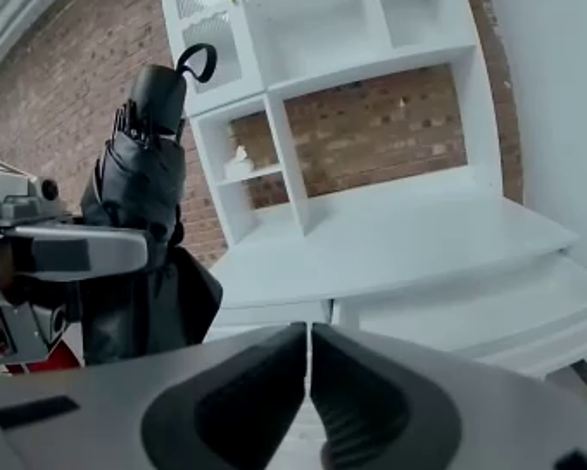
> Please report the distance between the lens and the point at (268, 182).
About 1193 mm
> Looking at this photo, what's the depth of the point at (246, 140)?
About 1125 mm
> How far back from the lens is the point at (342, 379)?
About 92 mm
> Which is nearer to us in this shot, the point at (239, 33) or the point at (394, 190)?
The point at (239, 33)
